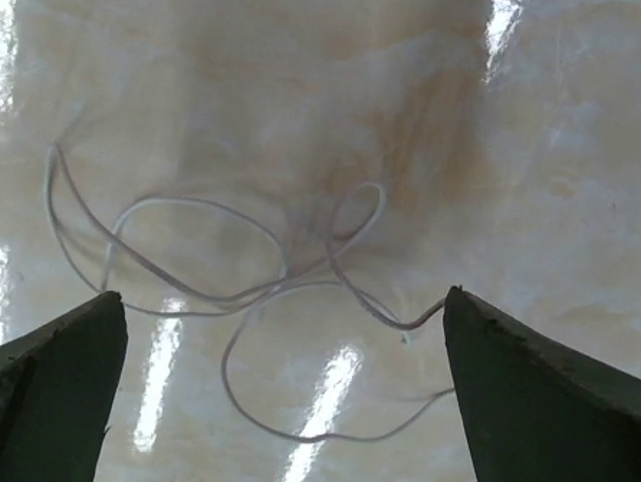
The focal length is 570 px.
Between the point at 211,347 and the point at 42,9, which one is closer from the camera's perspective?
the point at 42,9

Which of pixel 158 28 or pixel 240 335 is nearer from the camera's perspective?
pixel 158 28

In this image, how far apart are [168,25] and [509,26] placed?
0.087 meters

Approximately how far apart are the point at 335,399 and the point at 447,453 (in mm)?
50

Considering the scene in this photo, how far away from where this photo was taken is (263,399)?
0.209 metres

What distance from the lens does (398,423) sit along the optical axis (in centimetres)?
21.1

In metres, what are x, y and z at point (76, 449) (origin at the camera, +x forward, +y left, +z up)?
(0.113, 0.050, -0.042)

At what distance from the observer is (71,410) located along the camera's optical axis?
0.110 m

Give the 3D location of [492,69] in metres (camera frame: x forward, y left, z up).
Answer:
(0.146, -0.045, 0.044)

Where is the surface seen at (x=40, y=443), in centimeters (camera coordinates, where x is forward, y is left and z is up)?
(9.7, 4.9, -3.5)

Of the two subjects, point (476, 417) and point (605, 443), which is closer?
point (605, 443)

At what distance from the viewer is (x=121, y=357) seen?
0.144m

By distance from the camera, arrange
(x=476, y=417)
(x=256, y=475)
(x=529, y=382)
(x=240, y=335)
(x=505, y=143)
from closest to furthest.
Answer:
(x=529, y=382), (x=476, y=417), (x=505, y=143), (x=240, y=335), (x=256, y=475)

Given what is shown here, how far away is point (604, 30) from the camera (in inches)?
5.52

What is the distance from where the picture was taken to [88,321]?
0.119 m

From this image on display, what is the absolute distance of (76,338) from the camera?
112 millimetres

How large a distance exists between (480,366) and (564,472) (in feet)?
0.122

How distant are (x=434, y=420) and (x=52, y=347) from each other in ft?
0.487

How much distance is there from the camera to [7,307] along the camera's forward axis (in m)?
0.194

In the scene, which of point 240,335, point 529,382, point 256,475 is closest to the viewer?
point 529,382

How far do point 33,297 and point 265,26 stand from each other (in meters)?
0.123

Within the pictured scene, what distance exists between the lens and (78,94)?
155 mm
